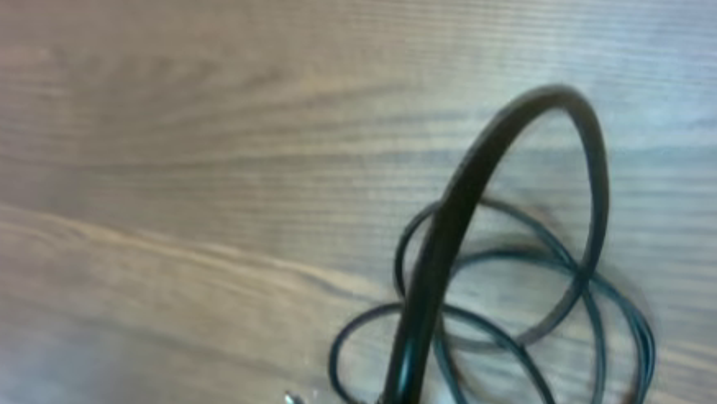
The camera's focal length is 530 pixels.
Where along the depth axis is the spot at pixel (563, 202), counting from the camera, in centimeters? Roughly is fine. 30 centimeters
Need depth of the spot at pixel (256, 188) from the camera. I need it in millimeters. 364 millimeters
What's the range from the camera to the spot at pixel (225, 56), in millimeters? 368 millimeters
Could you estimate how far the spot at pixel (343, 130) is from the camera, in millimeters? 341 millimeters
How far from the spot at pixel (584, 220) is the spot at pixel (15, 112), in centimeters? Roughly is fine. 42 centimeters
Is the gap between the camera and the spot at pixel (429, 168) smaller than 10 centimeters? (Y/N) N
